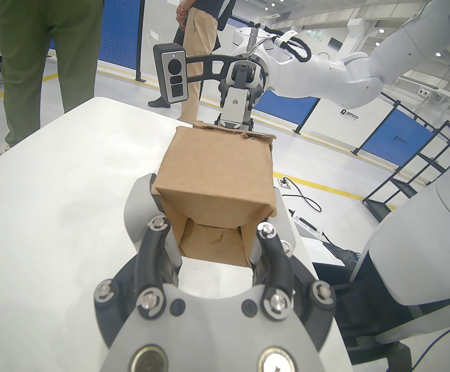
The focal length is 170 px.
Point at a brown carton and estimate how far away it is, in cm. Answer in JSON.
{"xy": [213, 184], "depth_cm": 10.2}
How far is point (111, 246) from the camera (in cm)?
22.6
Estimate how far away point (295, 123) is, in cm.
312.9
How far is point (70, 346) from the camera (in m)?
0.144
